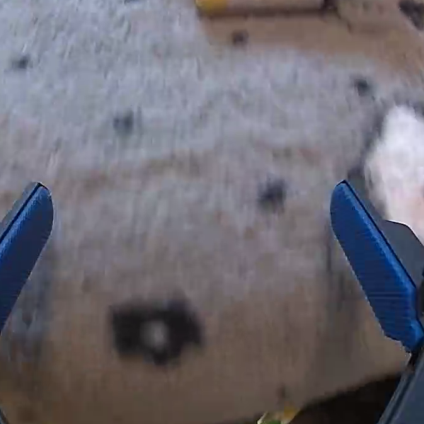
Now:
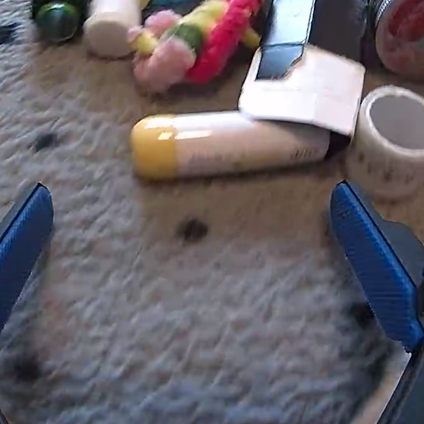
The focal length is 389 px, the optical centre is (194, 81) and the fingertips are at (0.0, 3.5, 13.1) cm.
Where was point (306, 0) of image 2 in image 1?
out of view
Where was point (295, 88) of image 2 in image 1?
out of view
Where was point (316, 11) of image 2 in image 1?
out of view
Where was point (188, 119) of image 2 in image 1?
out of view
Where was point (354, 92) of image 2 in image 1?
out of view
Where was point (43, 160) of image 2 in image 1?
[131, 6]
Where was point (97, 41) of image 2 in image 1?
out of view
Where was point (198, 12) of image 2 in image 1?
out of view
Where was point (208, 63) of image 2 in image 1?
out of view
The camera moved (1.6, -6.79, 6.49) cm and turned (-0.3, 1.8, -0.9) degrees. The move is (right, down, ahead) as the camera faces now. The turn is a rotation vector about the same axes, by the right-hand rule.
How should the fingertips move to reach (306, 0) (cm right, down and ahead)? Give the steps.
Same point in image 1: out of view, so can't triangulate
Depth by eye ≈ 15.3 cm
Right of the camera ≈ 4.6 cm
Down from the camera ≈ -3.3 cm
From the fingertips = (right, down, depth) - fingertips = (4.6, -3.3, 15.3) - (0.0, 3.5, 13.1) = (4.6, -6.8, 2.2) cm
Would the fingertips close on that exact spot? no
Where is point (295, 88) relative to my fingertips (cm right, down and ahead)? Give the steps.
Same point in image 1: out of view, so can't triangulate
Depth by eye ≈ 12.7 cm
Right of the camera = (x - centre x) × depth / focal length = (295 - 194) × 12.7 / 389 = 3.3 cm
Down from the camera = (y - centre y) × depth / focal length = (88 - 81) × 12.7 / 389 = 0.2 cm
From the fingertips = (right, down, depth) - fingertips = (3.3, 0.2, 12.7) - (0.0, 3.5, 13.1) = (3.3, -3.3, -0.4) cm
Would the fingertips close on that exact spot? no
